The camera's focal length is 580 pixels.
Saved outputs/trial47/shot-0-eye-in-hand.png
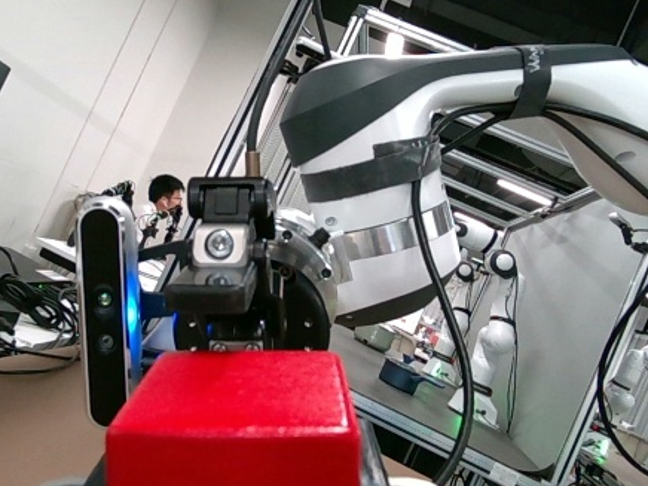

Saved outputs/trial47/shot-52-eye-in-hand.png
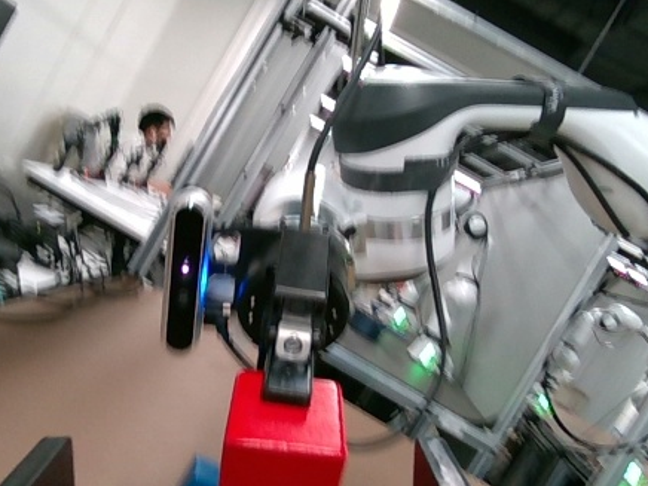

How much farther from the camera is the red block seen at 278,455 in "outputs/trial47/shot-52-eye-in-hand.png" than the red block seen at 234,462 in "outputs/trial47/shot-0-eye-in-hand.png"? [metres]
0.161m.
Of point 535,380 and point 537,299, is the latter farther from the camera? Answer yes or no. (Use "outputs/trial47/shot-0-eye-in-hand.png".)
Yes.
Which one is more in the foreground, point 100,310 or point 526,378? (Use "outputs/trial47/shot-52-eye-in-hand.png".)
Point 100,310.
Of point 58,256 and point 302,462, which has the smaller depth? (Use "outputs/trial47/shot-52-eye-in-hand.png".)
Point 302,462.
